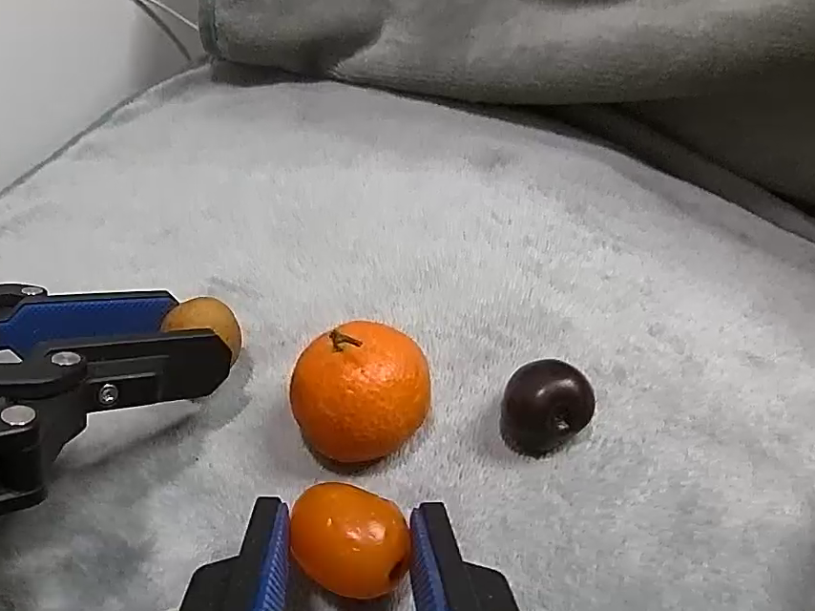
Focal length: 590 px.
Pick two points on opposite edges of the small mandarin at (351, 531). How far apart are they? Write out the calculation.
Actual size: about 2.5 cm
Edge pixels: (327, 592), (368, 491)
Size in the image = sqrt((368 - 327)^2 + (592 - 491)^2) = 109 px
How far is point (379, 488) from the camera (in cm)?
15.0
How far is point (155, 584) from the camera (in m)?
0.14
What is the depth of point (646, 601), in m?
0.12
